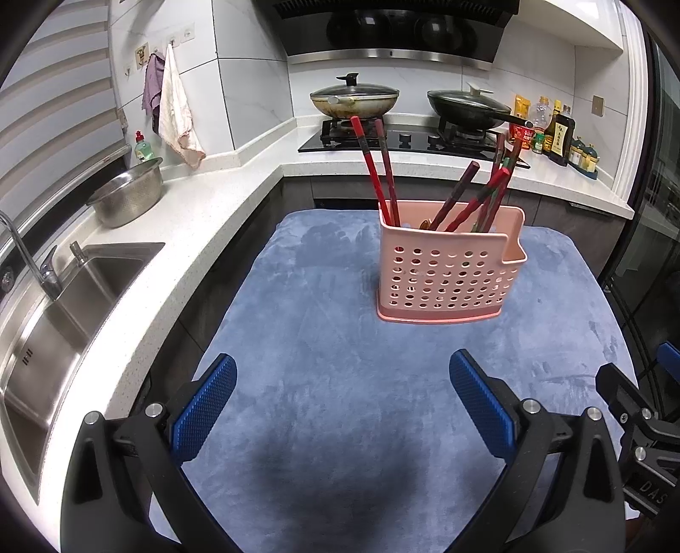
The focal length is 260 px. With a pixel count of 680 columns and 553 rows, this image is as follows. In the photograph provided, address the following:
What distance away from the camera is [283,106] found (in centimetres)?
95.4

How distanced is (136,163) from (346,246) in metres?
0.830

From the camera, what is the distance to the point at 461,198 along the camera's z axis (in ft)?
2.199

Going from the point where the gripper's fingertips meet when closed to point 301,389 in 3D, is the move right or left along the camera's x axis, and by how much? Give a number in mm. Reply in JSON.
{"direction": "left", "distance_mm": 45}

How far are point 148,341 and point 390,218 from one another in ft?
1.153

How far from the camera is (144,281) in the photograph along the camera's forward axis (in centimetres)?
34.3

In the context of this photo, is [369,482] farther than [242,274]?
No

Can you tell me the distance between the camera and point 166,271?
35.9 centimetres

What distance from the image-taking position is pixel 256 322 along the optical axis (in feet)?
1.168

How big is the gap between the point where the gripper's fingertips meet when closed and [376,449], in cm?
17.6

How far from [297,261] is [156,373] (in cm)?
29.6

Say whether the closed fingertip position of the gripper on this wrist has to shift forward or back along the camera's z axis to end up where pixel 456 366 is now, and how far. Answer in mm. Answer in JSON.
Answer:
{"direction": "back", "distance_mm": 28}

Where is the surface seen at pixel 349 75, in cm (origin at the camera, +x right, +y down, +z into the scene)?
(2.9, -69.4, 70.7)

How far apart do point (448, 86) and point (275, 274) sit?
1121mm

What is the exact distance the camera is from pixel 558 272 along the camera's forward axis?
374 millimetres

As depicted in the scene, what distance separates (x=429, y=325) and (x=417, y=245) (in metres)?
0.131

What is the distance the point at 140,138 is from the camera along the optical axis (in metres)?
0.594

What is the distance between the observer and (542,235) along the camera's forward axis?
1.502 ft

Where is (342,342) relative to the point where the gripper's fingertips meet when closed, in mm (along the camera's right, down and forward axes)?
(3, 49, 195)

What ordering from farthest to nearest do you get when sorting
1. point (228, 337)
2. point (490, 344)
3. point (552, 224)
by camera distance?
1. point (552, 224)
2. point (228, 337)
3. point (490, 344)

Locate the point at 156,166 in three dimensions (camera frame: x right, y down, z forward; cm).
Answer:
(-49.9, -29.9, 53.3)

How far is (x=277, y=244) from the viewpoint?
480mm

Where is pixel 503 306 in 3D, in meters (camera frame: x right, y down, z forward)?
(0.246, 0.045, 0.338)

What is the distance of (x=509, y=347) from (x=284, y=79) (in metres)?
1.241

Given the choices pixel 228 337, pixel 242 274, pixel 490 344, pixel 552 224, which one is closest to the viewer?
pixel 490 344

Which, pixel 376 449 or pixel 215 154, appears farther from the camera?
pixel 215 154

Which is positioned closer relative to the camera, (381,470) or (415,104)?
(381,470)
